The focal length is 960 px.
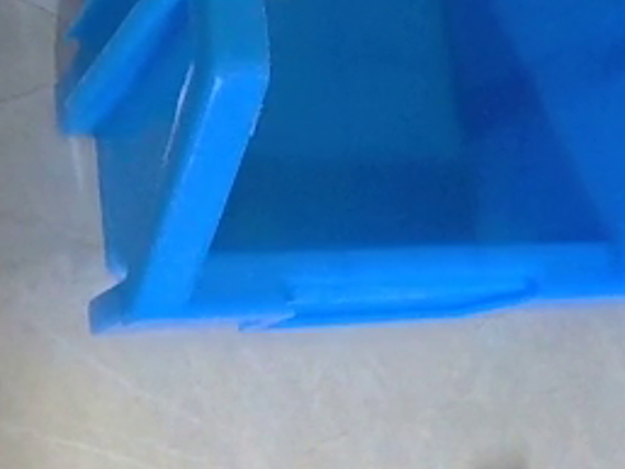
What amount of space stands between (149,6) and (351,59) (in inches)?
5.56

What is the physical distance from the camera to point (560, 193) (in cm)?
29.2

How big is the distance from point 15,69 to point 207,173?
0.354ft

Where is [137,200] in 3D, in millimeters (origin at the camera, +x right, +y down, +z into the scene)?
(-43, -8, 229)

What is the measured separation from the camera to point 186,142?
17.5 centimetres

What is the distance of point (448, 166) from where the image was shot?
32.3cm

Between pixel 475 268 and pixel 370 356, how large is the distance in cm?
5.8

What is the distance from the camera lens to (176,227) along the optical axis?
0.19 metres

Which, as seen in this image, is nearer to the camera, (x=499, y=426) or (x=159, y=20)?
(x=159, y=20)

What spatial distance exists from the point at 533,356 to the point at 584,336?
0.02 meters

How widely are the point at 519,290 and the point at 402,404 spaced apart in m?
0.06

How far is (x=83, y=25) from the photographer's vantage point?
227mm

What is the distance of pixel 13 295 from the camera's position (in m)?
0.25

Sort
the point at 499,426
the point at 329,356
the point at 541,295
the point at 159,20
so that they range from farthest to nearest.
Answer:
the point at 499,426 > the point at 329,356 > the point at 541,295 > the point at 159,20

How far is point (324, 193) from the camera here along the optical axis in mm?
299

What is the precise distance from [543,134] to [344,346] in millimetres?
86

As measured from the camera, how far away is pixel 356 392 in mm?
293

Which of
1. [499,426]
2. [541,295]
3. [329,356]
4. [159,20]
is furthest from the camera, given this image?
[499,426]

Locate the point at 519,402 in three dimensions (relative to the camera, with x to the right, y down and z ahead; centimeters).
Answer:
(6.5, 5.4, 32.2)

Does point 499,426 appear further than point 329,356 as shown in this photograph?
Yes

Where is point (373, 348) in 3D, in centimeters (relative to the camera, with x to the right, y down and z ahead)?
(1.8, 3.5, 29.9)

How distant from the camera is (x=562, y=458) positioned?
32.5cm
